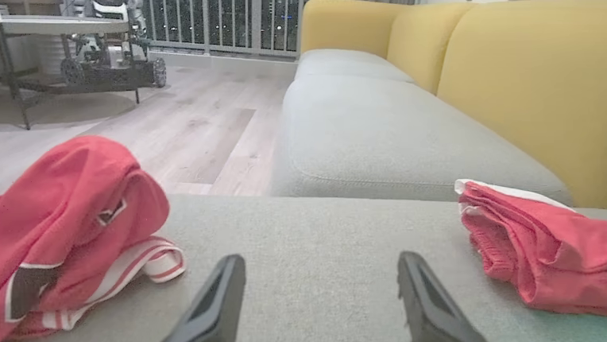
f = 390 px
Prompt: What's the range from the camera to pixel (59, 44)? A rough figure will do.
Response: 282 centimetres

Prompt: 800 centimetres — is pixel (253, 32) closer than that to the camera? Answer yes or no.
Response: yes

Prompt: How far is pixel (13, 292) from where the picture was taken? A rough figure will do.
Response: 24 centimetres

Prompt: Measure pixel (59, 44) to pixel (13, 292), straight line. A rough figure will do.
Response: 315 centimetres

Prompt: Pick the nearer of pixel (404, 17) and pixel (204, 41).
Response: pixel (404, 17)

